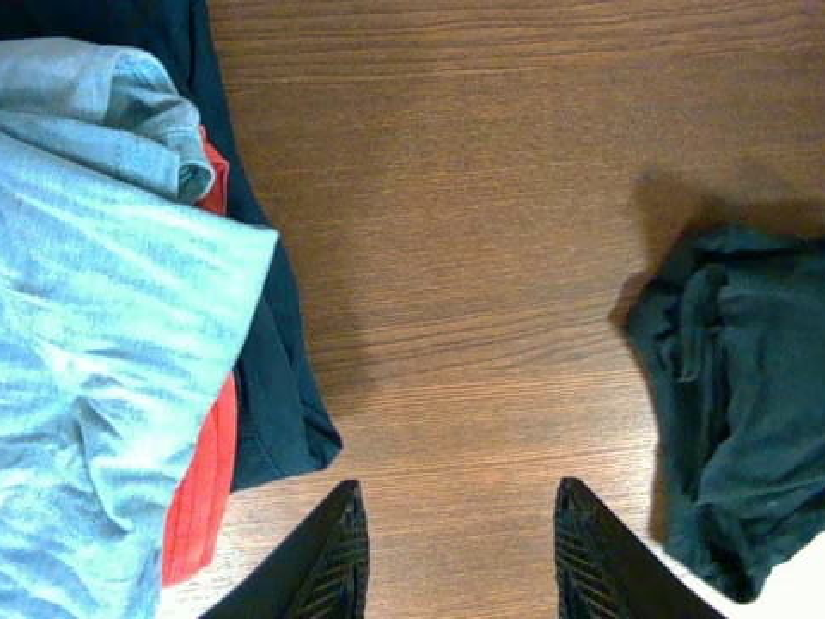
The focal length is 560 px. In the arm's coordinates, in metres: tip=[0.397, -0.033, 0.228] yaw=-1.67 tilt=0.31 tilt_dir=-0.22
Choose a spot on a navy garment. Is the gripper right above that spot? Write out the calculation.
Navy garment: pixel (281, 387)
Spot straight below the gripper: (448, 309)
Error right in the image ≈ -0.087 m
Error up in the image ≈ -0.036 m
Image right, in the arm's axes = (cos(yaw), sin(yaw)) = (cos(-1.67), sin(-1.67)) = (-0.099, -0.995)
Image up, in the arm's axes = (-sin(yaw), cos(yaw)) = (0.995, -0.099)
Move = error right × image right + error up × image up = -0.087 × (-0.099, -0.995) + (-0.036) × (0.995, -0.099) = (-0.027, 0.090) m
Goal = tip + move = (0.397, -0.033) + (-0.027, 0.090) = (0.370, 0.057) m
Distance to move = √((-0.027)² + 0.090²) = 0.094 m
Lined up (within 0.02 m)? 0.094 ≥ 0.02, so no
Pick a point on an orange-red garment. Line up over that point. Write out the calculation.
Orange-red garment: pixel (196, 490)
Spot straight below the gripper: (448, 309)
Error right in the image ≈ -0.122 m
Error up in the image ≈ -0.079 m
Image right, in the arm's axes = (cos(yaw), sin(yaw)) = (cos(-1.67), sin(-1.67)) = (-0.099, -0.995)
Image up, in the arm's axes = (-sin(yaw), cos(yaw)) = (0.995, -0.099)
Move = error right × image right + error up × image up = -0.122 × (-0.099, -0.995) + (-0.079) × (0.995, -0.099) = (-0.067, 0.129) m
Goal = tip + move = (0.397, -0.033) + (-0.067, 0.129) = (0.330, 0.096) m
Distance to move = √((-0.067)² + 0.129²) = 0.145 m
Lined up before moving (within 0.02 m)? 0.145 ≥ 0.02, so no
